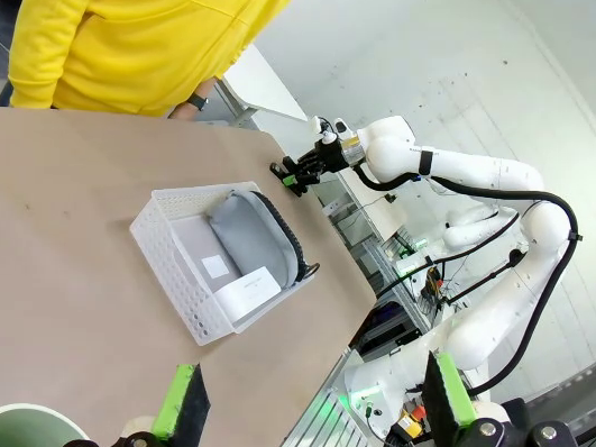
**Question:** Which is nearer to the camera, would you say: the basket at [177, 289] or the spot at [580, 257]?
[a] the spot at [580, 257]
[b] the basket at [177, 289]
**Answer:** b

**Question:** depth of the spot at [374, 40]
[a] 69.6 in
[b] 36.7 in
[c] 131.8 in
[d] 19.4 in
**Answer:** c

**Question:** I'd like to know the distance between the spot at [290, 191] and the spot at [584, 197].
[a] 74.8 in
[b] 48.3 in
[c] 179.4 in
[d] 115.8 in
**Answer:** d

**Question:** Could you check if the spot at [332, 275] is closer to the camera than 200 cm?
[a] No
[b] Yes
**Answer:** b

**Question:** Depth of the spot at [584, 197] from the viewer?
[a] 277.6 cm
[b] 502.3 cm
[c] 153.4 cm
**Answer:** a

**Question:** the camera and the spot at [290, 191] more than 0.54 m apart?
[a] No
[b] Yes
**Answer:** b

